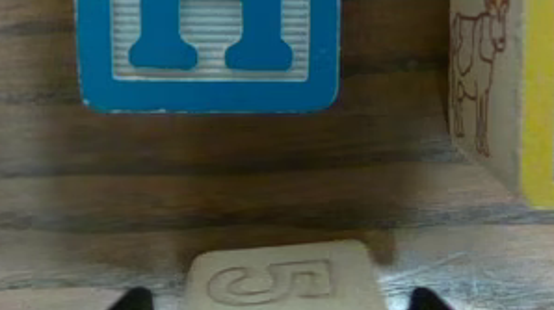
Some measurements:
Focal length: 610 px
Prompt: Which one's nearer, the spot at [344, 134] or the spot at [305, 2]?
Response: the spot at [305, 2]

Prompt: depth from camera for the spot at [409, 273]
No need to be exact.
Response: 110 mm

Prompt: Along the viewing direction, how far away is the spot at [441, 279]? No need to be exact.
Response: 110 mm

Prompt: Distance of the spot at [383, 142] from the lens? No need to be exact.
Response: 103 mm

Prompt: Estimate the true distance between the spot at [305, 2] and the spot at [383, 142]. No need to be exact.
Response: 42 mm

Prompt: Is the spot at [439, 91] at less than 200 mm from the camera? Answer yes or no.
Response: yes

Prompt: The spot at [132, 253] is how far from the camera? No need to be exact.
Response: 108 mm

